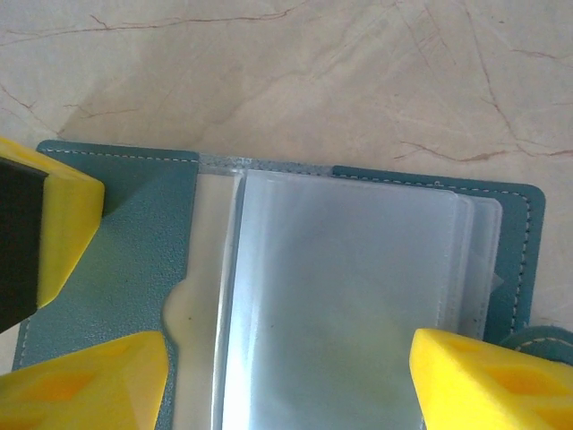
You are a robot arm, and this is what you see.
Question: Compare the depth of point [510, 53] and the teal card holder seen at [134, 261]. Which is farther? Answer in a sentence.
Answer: Ranking point [510, 53] and the teal card holder seen at [134, 261] by depth, the farther comes out as the teal card holder seen at [134, 261].

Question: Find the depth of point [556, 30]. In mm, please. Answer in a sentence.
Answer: The z-distance from the camera to point [556, 30] is 97 mm.

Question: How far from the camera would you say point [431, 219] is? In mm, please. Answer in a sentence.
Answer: Point [431, 219] lies at roughly 97 mm from the camera.

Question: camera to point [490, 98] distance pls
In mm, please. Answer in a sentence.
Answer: Measured from the camera, point [490, 98] is 100 mm away.

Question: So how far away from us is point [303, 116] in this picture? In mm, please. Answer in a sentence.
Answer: Looking through the camera, point [303, 116] is about 109 mm away.

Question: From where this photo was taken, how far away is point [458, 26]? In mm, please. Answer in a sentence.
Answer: From the viewpoint of this photo, point [458, 26] is 100 mm away.

